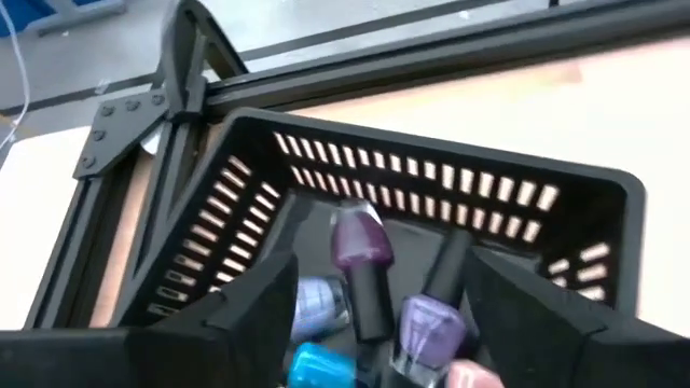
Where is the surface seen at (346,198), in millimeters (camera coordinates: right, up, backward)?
(-1, -1, -178)

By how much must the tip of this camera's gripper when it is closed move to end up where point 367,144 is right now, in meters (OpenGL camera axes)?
(-0.003, 0.039, -0.024)

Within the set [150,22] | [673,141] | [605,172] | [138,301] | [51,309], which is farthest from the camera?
[150,22]

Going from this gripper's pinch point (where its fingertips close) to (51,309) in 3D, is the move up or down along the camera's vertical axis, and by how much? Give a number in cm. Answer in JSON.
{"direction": "down", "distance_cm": 3.9}

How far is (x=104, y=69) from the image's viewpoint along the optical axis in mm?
1884

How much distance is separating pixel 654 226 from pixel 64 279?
28.3cm

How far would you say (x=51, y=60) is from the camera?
2.069m

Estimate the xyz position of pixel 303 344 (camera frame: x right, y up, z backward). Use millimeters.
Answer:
(-17, -57, -134)

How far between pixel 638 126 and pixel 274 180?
177mm

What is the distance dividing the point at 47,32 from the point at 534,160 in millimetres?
3083

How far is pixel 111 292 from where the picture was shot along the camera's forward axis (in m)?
0.196

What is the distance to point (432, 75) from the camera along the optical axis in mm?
199

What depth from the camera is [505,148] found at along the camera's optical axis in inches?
6.90

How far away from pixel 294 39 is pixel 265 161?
1572 millimetres

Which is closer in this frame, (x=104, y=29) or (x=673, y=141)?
(x=673, y=141)

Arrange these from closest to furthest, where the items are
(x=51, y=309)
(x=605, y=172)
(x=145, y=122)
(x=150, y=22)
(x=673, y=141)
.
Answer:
(x=605, y=172), (x=673, y=141), (x=51, y=309), (x=145, y=122), (x=150, y=22)

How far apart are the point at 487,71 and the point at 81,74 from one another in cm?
240.5

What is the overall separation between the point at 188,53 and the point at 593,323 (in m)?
0.244

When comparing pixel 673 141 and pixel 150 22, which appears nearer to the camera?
pixel 673 141

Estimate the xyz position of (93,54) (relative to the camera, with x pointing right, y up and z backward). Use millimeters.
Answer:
(-1458, 821, -1978)

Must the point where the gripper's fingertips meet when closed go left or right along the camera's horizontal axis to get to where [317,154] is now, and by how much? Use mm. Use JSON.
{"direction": "left", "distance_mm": 24}

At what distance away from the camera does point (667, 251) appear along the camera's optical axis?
0.138 meters

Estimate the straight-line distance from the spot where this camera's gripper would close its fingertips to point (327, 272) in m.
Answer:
0.065

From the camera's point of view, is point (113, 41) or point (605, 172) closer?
point (605, 172)

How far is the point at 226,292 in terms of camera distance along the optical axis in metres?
0.072

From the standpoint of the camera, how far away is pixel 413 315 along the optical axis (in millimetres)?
119

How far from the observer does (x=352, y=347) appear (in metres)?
0.145
